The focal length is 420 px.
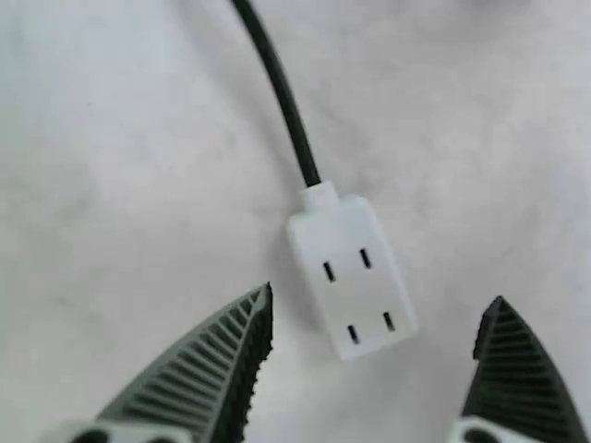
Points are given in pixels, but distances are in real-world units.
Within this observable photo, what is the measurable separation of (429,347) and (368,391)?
2.7 centimetres

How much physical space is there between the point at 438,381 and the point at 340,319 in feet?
0.142

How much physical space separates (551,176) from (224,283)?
0.109 meters

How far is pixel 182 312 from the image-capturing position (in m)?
0.144

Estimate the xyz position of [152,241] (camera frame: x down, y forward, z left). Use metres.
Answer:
(0.008, 0.139, 0.044)

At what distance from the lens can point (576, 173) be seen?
0.428 feet

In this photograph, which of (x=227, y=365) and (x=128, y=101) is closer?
(x=227, y=365)

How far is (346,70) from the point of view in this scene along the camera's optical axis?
0.125 meters

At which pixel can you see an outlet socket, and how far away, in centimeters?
[351,278], 13.5 centimeters

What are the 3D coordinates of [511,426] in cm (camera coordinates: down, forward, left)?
(4.1, 8.3, -4.4)

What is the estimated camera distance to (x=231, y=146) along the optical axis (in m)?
0.129

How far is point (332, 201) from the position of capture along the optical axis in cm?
13.0

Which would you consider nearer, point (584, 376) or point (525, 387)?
point (525, 387)

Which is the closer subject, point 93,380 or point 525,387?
point 525,387

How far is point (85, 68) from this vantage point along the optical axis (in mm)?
125

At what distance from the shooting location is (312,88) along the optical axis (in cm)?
12.6

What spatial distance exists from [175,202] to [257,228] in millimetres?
27

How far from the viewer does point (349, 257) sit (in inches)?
5.26
